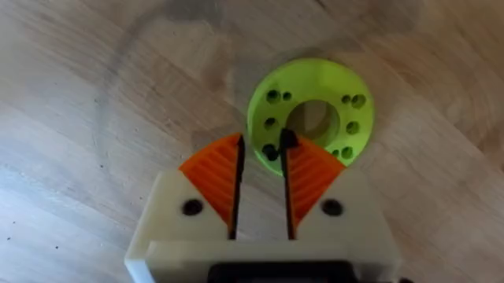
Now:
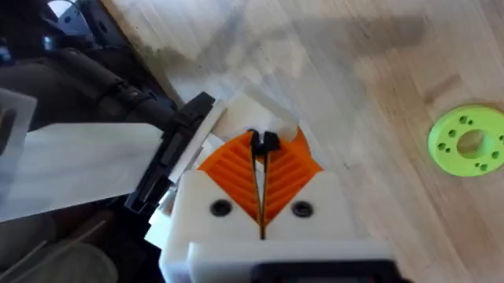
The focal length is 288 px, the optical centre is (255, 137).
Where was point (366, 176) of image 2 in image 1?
hidden
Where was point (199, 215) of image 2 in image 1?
on the gripper
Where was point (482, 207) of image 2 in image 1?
[382, 201]
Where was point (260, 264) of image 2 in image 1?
on the gripper
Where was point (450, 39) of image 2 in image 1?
out of view
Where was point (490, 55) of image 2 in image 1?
out of view
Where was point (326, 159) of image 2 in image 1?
[128, 231]
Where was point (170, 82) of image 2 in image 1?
out of view
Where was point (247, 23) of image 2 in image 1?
out of view
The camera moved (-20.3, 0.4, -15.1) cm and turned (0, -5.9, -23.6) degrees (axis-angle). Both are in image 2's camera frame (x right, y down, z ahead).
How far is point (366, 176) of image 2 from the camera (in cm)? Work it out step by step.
In image 1: hidden, so can't triangulate
Depth ~ 39.9 cm
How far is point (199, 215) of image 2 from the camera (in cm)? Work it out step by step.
In image 1: it moves with the camera, so can't triangulate
Depth ~ 13.2 cm
